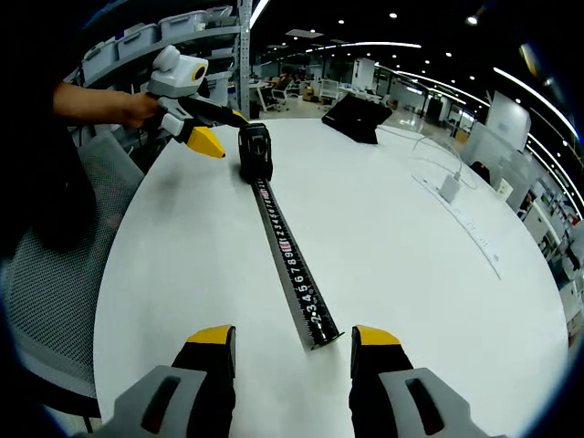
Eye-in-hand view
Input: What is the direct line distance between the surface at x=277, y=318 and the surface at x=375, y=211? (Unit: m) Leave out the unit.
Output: 0.202
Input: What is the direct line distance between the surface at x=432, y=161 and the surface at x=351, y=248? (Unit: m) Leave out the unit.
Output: 0.525
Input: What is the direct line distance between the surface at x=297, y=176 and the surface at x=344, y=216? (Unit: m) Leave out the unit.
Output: 0.115
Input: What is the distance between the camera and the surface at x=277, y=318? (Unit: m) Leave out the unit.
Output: 0.154
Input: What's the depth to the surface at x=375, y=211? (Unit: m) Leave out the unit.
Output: 0.265
